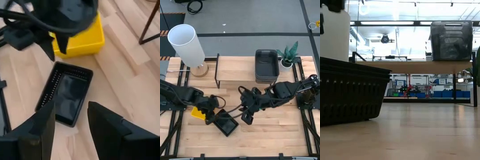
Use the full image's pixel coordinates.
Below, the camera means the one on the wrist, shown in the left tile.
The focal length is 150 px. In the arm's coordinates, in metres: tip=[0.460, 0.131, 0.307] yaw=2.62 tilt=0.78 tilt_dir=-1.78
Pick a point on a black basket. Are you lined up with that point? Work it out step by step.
Black basket: pixel (67, 95)
Where the gripper would land if it went straight down: (98, 128)
Error right in the picture ≈ -0.082 m
Error up in the picture ≈ 0.097 m
Picture right, in the arm's axes = (cos(yaw), sin(yaw)) = (cos(2.62), sin(2.62)) = (-0.867, 0.498)
Picture up, in the arm's axes = (-sin(yaw), cos(yaw)) = (-0.498, -0.867)
Move = error right × picture right + error up × picture up = -0.082 × (-0.867, 0.498) + 0.097 × (-0.498, -0.867) = (0.023, -0.125) m
New position = tip + move = (0.460, 0.131) + (0.023, -0.125) = (0.483, 0.006) m
Length of the move = √(0.023² + (-0.125)²) = 0.127 m
Lined up (within 0.02 m)? 0.127 ≥ 0.02, so no
